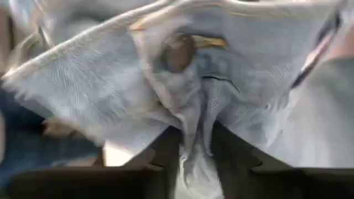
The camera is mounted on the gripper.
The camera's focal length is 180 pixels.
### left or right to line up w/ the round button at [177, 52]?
Left.

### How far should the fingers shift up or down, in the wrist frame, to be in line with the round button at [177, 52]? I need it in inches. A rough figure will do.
2 inches up.

